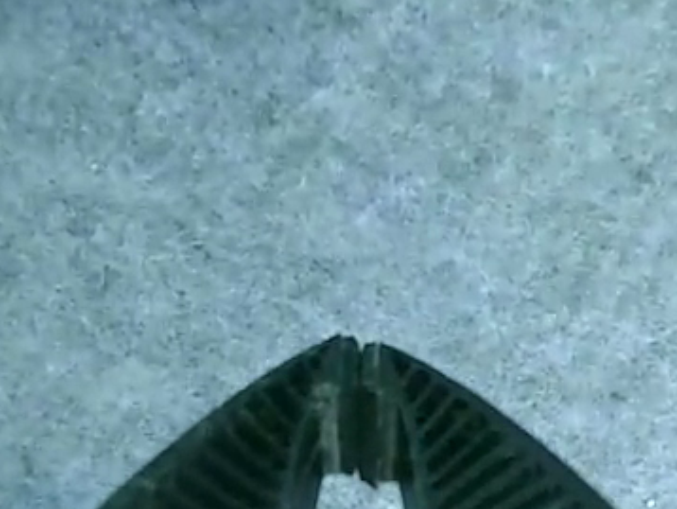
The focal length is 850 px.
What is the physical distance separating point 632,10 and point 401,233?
68 mm

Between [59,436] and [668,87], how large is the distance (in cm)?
15.8

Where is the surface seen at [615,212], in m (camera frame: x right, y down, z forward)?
(0.061, -0.009, 0.183)

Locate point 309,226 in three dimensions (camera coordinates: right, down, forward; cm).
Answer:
(-0.6, -0.6, 18.8)

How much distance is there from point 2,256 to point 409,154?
0.09 m

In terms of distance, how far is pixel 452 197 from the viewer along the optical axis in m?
0.18

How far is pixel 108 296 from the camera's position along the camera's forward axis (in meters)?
0.20

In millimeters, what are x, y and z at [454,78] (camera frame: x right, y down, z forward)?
(24, -37, 175)

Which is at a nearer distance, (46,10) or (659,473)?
(46,10)

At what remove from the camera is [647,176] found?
0.18 m

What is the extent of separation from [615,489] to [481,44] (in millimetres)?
115

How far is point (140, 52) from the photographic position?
17.7 cm

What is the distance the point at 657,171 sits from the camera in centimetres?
18.0

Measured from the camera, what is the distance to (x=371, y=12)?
0.564 feet

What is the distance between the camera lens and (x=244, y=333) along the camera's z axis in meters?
0.20

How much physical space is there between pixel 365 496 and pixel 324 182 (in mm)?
80

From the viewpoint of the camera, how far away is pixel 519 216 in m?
0.18

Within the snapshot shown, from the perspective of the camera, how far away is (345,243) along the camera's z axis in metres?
0.19

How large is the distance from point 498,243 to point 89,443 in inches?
4.15

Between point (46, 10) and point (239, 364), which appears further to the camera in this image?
point (239, 364)
